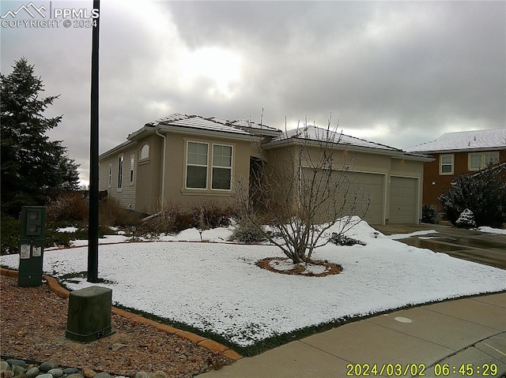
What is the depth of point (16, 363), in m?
3.230
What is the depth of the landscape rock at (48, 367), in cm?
315.9
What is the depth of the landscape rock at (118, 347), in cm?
365.0
